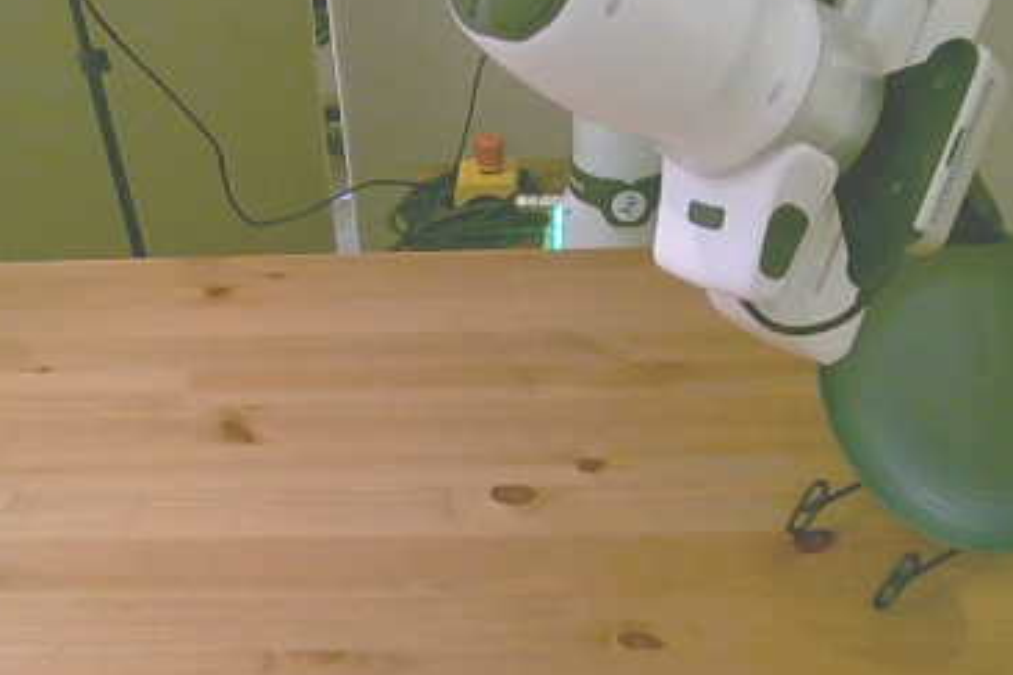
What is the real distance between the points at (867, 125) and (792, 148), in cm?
3.8
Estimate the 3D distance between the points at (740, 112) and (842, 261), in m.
0.12
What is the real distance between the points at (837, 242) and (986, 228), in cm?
12.5
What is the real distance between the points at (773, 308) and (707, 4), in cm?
14.9
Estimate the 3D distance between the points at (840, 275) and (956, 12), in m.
0.13
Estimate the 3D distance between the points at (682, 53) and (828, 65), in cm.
7.6
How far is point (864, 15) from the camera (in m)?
0.47
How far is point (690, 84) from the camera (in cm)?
39.6
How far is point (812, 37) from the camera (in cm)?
42.0
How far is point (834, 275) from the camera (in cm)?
50.1
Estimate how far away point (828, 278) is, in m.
0.50
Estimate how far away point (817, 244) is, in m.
0.49
